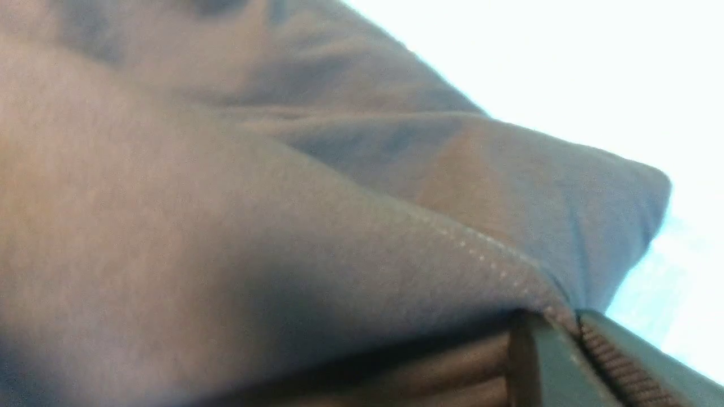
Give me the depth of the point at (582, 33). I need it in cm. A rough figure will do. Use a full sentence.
The picture puts the point at (582, 33) at a depth of 21 centimetres.
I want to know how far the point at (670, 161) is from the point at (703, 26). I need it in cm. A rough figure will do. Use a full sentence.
The segment joining the point at (670, 161) and the point at (703, 26) has a length of 6 centimetres.
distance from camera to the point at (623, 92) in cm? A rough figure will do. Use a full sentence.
The distance from the camera to the point at (623, 92) is 21 centimetres.
